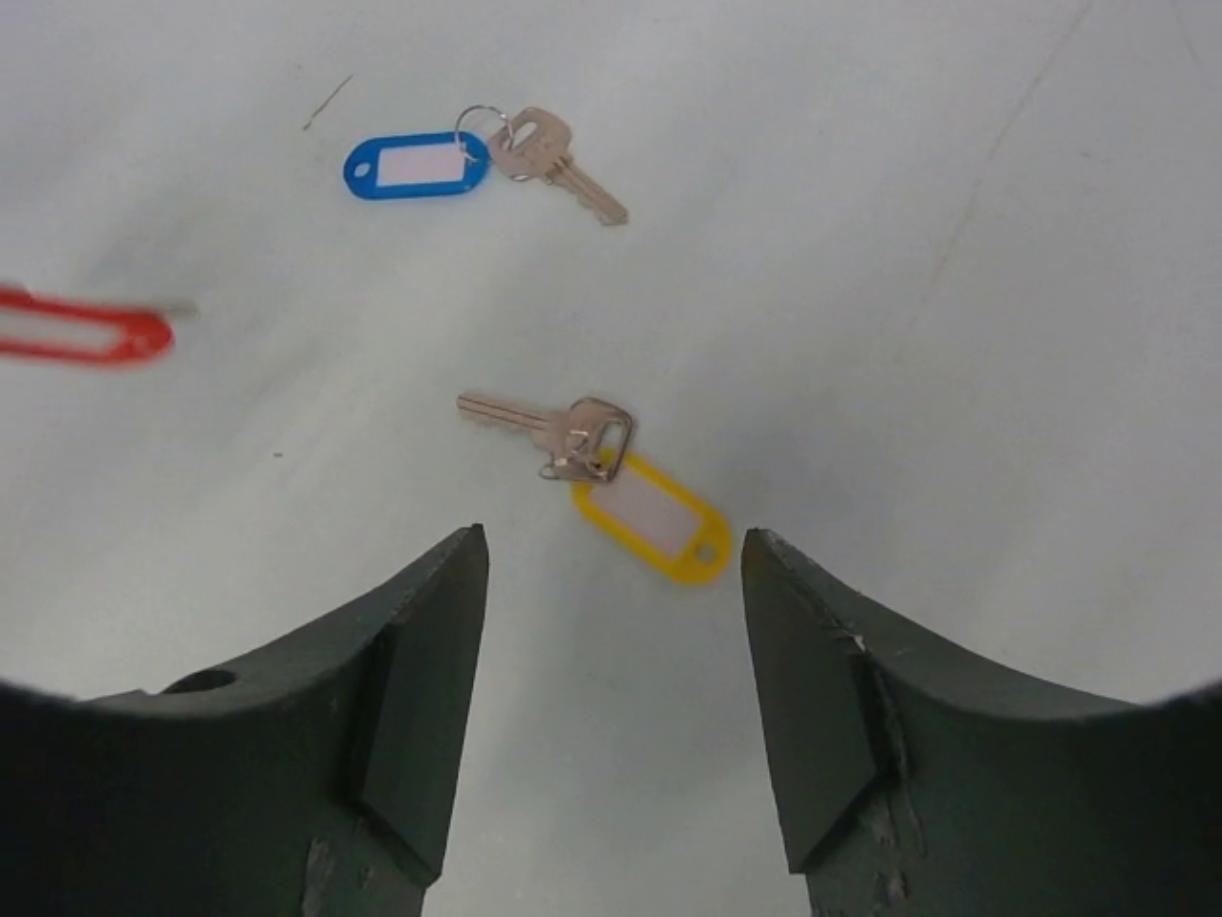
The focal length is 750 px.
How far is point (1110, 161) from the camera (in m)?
0.217
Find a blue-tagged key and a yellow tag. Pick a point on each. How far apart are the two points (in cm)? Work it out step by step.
Blue-tagged key: at (417, 163), depth ≈ 23.9 cm
Yellow tag: at (673, 530), depth ≈ 20.5 cm
Difference across the image ≈ 14.0 cm
Depth difference = 23.9 − 20.5 = 3.4 cm
Total distance = √(difference across the image² + depth difference²) = √(14.0² + 3.4²) = 14.4 cm
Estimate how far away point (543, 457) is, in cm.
21.3
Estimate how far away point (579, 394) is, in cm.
21.7
